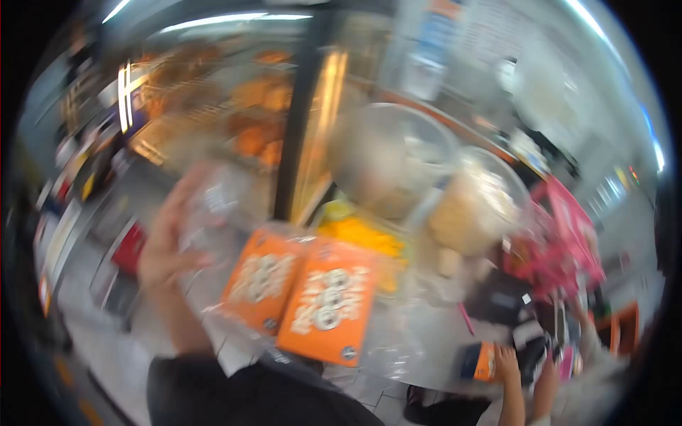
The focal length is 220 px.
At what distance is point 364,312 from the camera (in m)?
0.288

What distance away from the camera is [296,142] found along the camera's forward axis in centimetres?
31.1

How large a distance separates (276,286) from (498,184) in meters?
0.678

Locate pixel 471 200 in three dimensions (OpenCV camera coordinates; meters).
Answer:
(0.394, -0.056, 0.553)

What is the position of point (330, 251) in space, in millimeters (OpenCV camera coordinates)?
(-10, 47, 329)

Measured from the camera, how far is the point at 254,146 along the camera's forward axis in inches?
19.30

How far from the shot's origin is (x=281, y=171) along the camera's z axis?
349 millimetres

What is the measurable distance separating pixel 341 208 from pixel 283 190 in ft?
0.852

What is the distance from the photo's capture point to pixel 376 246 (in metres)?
0.548

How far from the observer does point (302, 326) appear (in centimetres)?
26.3

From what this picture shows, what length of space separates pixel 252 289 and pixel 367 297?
0.190 metres

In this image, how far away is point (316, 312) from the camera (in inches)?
10.86

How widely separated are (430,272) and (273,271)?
41.4cm

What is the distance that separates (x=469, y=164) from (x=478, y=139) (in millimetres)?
957

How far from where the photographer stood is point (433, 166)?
0.587 m

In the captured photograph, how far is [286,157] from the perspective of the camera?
0.327m

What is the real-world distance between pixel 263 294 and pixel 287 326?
0.092 m

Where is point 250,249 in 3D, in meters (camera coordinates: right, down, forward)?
(-0.155, 0.053, 0.370)
